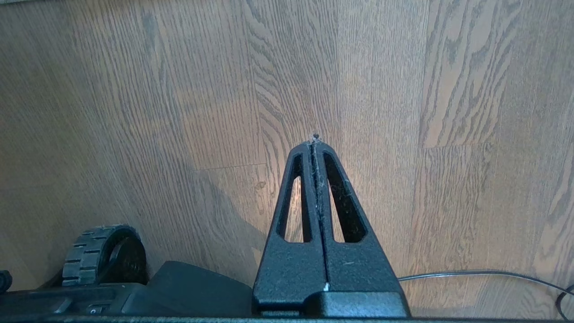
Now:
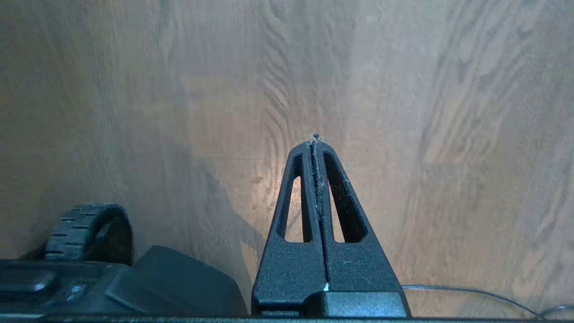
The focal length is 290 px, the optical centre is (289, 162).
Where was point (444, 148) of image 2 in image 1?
[444, 131]
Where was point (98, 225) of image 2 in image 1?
[110, 247]
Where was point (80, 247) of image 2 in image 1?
[93, 271]
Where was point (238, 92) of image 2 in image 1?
[231, 100]
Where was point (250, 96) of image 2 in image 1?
[243, 102]
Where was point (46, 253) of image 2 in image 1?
[63, 280]
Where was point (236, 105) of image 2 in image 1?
[230, 113]
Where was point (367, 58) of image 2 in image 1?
[354, 50]
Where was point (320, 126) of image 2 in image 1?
[317, 124]
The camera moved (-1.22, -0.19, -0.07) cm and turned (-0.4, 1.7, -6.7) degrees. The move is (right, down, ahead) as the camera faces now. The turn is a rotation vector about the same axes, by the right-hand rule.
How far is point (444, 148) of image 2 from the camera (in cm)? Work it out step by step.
Same point in image 1: (444, 131)
Lens distortion: small
Without the rotation = (444, 131) rotated by (0.4, -1.7, 6.7) degrees = (436, 147)
Disparity in x = 436 - 444 = -8 px, too small to triangulate
Depth ~ 44.5 cm
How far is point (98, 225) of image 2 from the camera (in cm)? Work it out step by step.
Same point in image 1: (110, 247)
Lens distortion: small
Without the rotation = (110, 247) rotated by (0.4, -1.7, 6.7) degrees = (89, 224)
Disparity in x = 89 - 98 = -9 px, too small to triangulate
Depth ~ 44.5 cm
